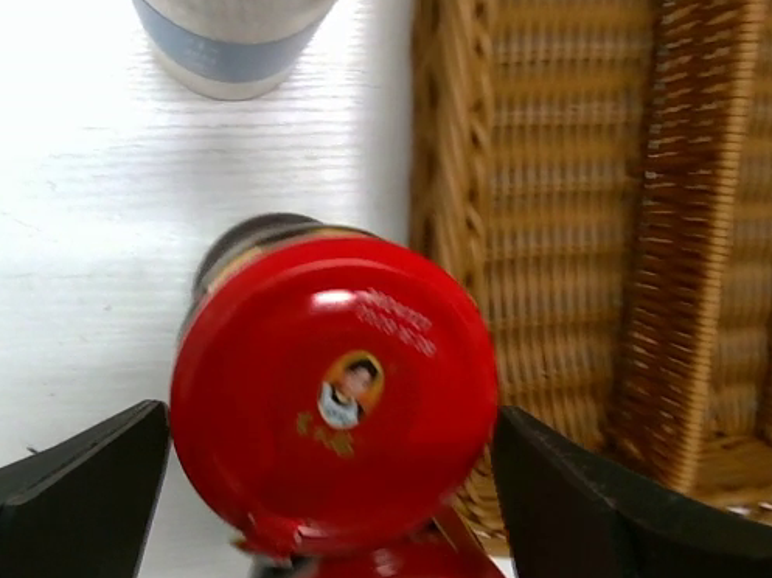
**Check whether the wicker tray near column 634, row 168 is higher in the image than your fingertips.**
Yes.

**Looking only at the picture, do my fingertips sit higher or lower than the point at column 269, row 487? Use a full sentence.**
In the picture, the fingertips appear higher than the point at column 269, row 487.

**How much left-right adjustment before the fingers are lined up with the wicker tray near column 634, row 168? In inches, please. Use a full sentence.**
Compared with the fingertips, the wicker tray near column 634, row 168 sits off to the side by 4.9 inches right.

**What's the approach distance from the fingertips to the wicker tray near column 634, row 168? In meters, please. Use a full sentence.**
The axial distance from the jaws to the wicker tray near column 634, row 168 is 0.138 meters.

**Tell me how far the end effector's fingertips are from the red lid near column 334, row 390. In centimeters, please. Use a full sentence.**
Measured at the fingertips, my distance to the red lid near column 334, row 390 is 3.6 centimeters.

